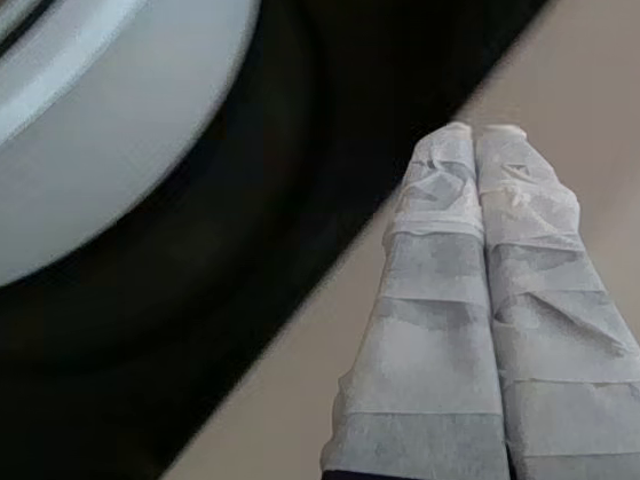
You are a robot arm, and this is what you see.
| distance from camera to point (210, 86) | 34.6 centimetres |
| viewer distance to point (594, 125) | 34.1 centimetres |
| point (410, 105) to point (45, 202) straight line | 16.9 centimetres |
| distance camera to point (210, 166) | 36.9 centimetres |
| depth to point (410, 105) | 36.1 centimetres |
| depth to point (45, 202) | 31.0 centimetres |
